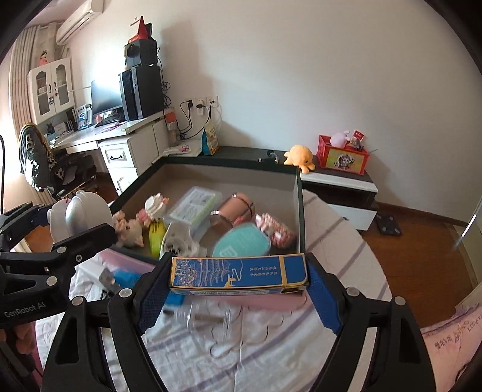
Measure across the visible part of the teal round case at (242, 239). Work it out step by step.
Physical size ≈ 5.9 cm
Edges: (218, 240), (269, 239)
Apparent size = √((269 - 218)² + (240 - 239)²) = 51 px
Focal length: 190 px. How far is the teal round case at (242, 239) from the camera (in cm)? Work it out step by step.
Depth = focal length · physical size / apparent size = 190 · 5.9 / 51 = 22.0 cm
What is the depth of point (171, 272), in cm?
9.5
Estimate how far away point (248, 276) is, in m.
0.09
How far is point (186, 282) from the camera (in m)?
0.09
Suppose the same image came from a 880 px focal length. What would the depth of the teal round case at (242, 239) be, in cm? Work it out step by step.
Depth = focal length · physical size / apparent size = 880 · 5.9 / 51 = 101.8 cm
